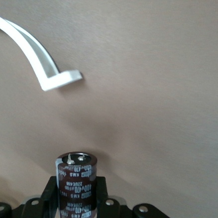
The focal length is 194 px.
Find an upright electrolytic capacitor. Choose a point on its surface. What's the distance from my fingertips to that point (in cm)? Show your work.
Where the fingertips would meet: at (76, 194), depth ≈ 16.4 cm
Upright electrolytic capacitor: at (76, 188), depth ≈ 13.2 cm
Forward = object depth - fingertip depth = 13.2 - 16.4 = -3.2 cm
Right of the fingertips ≈ 0.2 cm
Down from the fingertips ≈ -1.7 cm
Total distance = √(forward² + right² + down²) = √((-3.2)² + 0.2² + (-1.7)²) = 3.6 cm
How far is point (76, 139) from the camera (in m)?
0.176
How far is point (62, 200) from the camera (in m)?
0.138
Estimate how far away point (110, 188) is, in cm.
17.9
